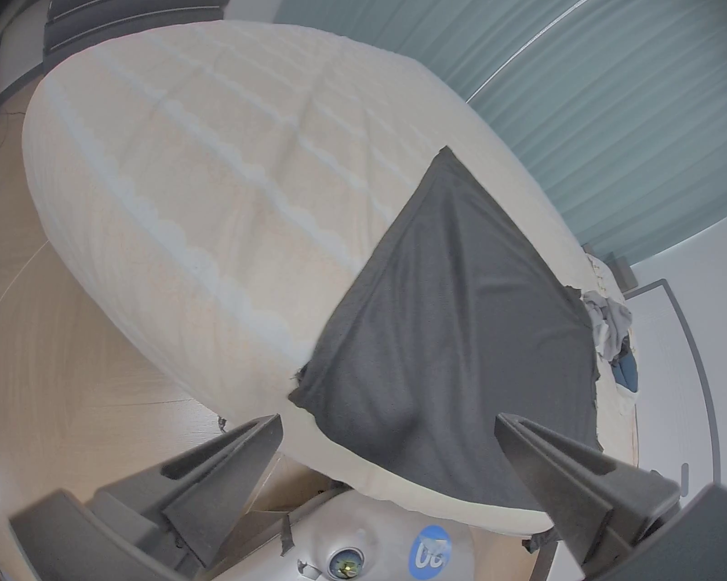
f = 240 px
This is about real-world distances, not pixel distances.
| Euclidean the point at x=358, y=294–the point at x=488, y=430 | 16.3 centimeters |
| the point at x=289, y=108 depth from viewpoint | 20.6 centimeters |
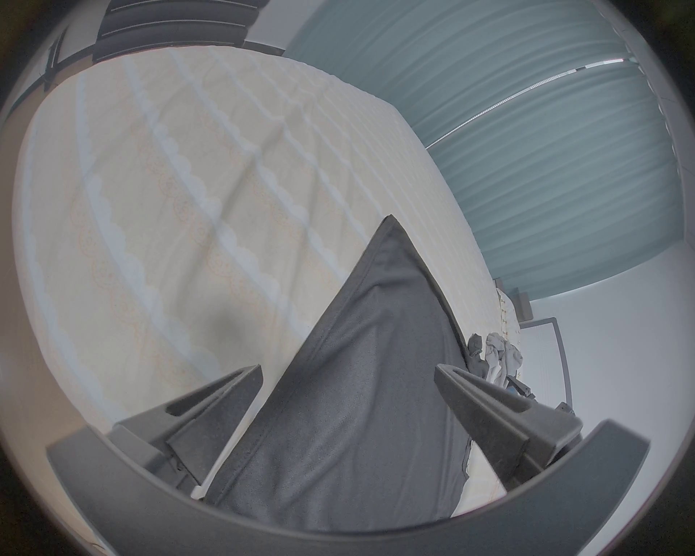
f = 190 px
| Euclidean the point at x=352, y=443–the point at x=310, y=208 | 25.5 centimeters |
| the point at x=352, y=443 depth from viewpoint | 15.1 centimeters |
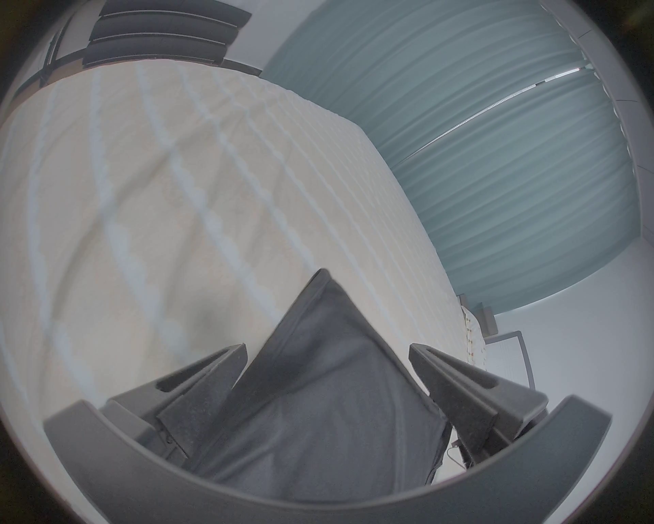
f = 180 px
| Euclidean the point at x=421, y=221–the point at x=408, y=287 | 115.2 centimeters |
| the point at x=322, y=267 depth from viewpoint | 22.5 centimeters |
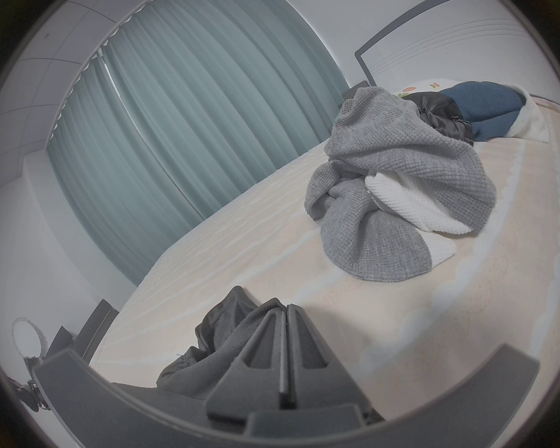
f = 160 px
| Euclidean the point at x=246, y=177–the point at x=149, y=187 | 99.0 centimeters |
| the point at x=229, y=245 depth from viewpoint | 35.4 centimeters |
